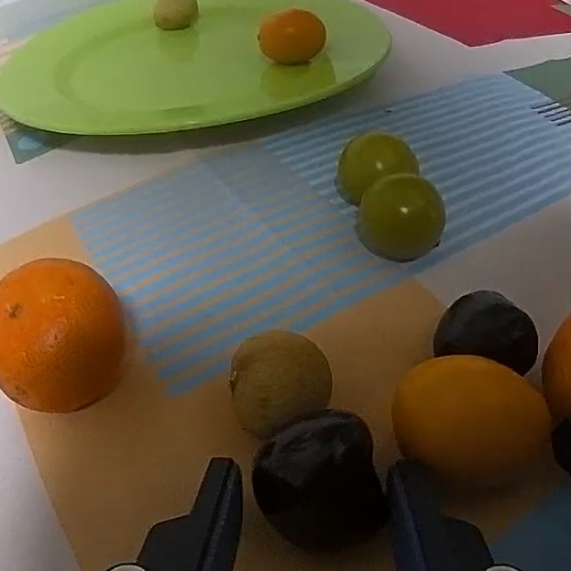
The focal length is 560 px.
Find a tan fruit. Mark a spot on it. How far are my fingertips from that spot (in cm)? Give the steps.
Where the fingertips would meet: at (312, 478), depth ≈ 13.1 cm
Tan fruit: at (281, 381), depth ≈ 12.7 cm
Forward = object depth - fingertip depth = 12.7 - 13.1 = -0.4 cm
Right of the fingertips ≈ -0.7 cm
Down from the fingertips ≈ -2.3 cm
Distance = √(forward² + right² + down²) = √((-0.4)² + (-0.7)² + (-2.3)²) = 2.4 cm
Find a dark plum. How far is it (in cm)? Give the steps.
Location: (316, 489)
Opposite edges: (254, 497), (376, 469)
Apparent span = √((376 - 254)² + (497 - 469)²) = 125 px
Physical span ≈ 2.6 cm
Distance from the camera = focal length × physical span / apparent span = 560 × 2.6 / 125 = 11.6 cm
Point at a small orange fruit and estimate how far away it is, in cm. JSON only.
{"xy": [290, 36], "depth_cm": 26.0}
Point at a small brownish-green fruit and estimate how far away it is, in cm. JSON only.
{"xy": [174, 10], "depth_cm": 30.6}
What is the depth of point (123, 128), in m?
0.208
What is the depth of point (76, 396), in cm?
13.3
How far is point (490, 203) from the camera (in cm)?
20.9
